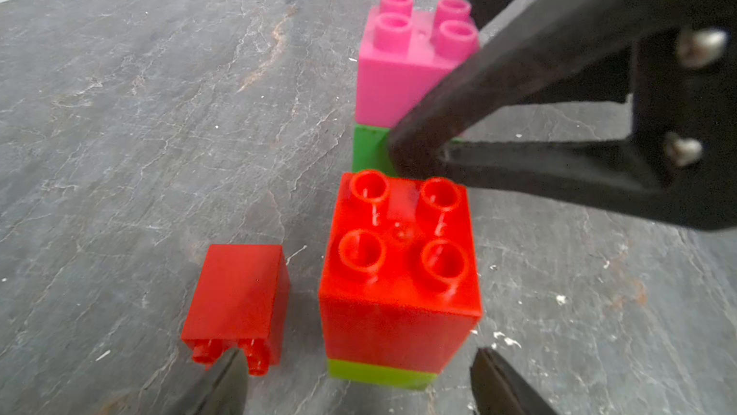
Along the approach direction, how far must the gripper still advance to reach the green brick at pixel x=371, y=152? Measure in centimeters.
~3.0 cm
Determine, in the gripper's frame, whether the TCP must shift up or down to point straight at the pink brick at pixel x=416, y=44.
up
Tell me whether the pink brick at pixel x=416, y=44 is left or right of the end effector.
right
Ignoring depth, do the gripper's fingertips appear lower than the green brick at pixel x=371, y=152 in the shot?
yes
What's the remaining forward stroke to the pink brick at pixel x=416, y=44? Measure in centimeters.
~2.9 cm
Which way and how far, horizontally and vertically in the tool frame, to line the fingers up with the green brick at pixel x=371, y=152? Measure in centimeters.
right: 0.3 cm / up: 5.4 cm
